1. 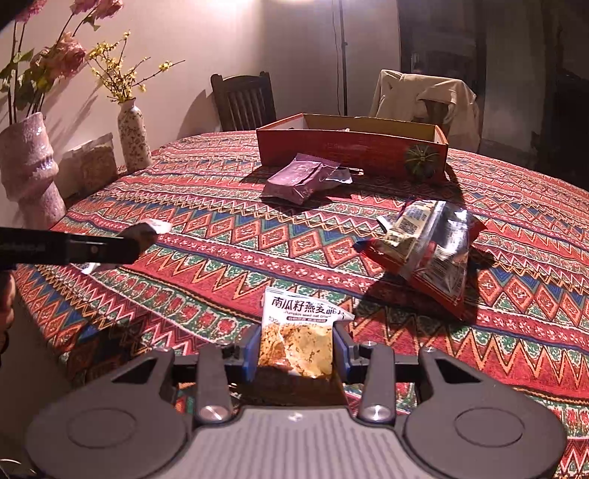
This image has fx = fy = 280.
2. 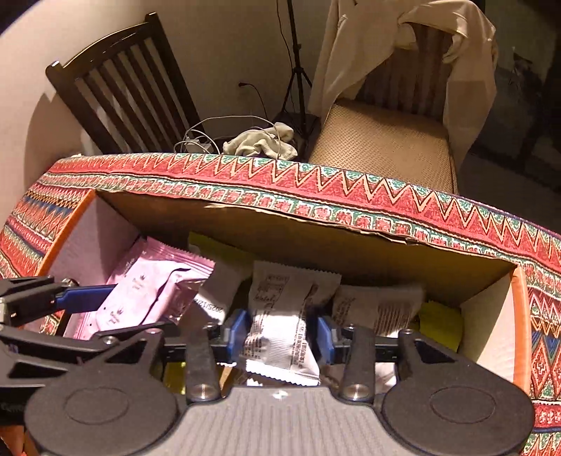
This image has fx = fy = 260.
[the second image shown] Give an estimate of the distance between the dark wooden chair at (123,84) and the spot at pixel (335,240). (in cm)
The Euclidean distance from the dark wooden chair at (123,84) to the spot at pixel (335,240) measures 75.2cm.
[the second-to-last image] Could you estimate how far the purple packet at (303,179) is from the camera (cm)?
The scene depth at the purple packet at (303,179) is 34.8cm.
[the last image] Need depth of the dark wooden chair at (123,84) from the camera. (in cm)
The distance between the lens and the dark wooden chair at (123,84) is 50.8cm.
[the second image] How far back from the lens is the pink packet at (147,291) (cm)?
Seen from the camera, the pink packet at (147,291) lies at a depth of 15.0cm.
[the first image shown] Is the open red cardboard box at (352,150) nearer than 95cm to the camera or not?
yes
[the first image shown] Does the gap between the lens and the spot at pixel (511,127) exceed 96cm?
yes
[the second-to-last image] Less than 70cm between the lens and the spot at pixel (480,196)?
yes
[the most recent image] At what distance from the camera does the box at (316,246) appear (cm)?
From where the picture was taken, the box at (316,246) is about 15.0cm away.
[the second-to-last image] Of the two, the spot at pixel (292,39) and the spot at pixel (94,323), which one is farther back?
Of the spot at pixel (292,39) and the spot at pixel (94,323), the camera is farther from the spot at pixel (292,39).
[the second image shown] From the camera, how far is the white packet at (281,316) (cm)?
The camera is separated from the white packet at (281,316) by 15.2cm.
